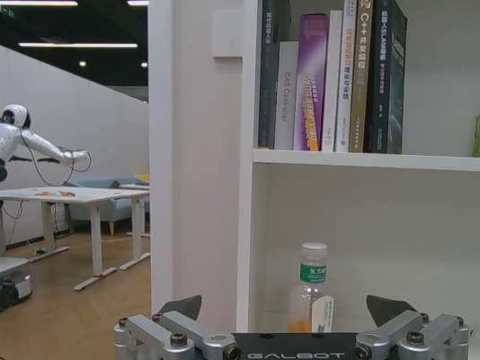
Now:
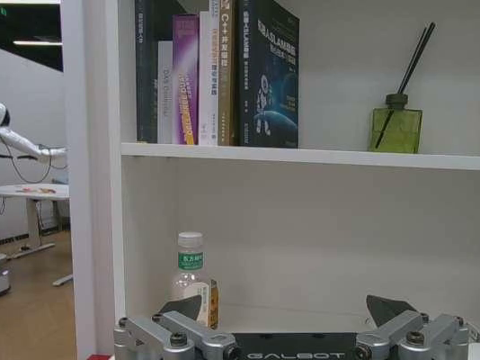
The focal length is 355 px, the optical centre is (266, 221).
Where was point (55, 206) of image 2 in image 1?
[66, 209]
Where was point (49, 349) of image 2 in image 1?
[81, 356]
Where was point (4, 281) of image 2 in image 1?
[26, 286]
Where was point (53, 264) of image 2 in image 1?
[70, 267]
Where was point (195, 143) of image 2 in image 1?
[320, 149]
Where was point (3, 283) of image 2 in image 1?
[25, 287]
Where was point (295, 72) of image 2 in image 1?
[402, 74]
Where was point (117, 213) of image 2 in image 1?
[245, 224]
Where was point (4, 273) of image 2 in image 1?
[27, 277]
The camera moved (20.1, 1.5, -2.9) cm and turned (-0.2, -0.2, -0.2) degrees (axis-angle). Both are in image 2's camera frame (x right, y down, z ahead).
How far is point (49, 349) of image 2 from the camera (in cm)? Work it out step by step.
In image 1: (81, 356)
Lens distortion: small
Corrected for the turn = (81, 356) rotated by (0.2, 0.2, 0.2) degrees = (82, 354)
Parallax in x = 82 − 49 = 33 px
Pixels from centre = 82 − 266 = -184 px
Depth = (focal length × move right − pixels from centre × move ahead) / parallax = (355 × 20.1 − (-184) × (-2.9)) / 33 = (7135.5 − 533.6) / 33 = 6601.9 / 33 = 200.1 cm
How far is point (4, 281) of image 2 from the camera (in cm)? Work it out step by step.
In image 1: (26, 286)
Lens distortion: small
Corrected for the turn = (26, 286) rotated by (0.2, 0.2, 0.2) degrees = (28, 284)
Parallax in x = 28 − 4 = 24 px
Pixels from centre = 28 − 266 = -238 px
Depth = (focal length × move right − pixels from centre × move ahead) / parallax = (355 × 20.1 − (-238) × (-2.9)) / 24 = (7135.5 − 690.2) / 24 = 6445.3 / 24 = 268.6 cm
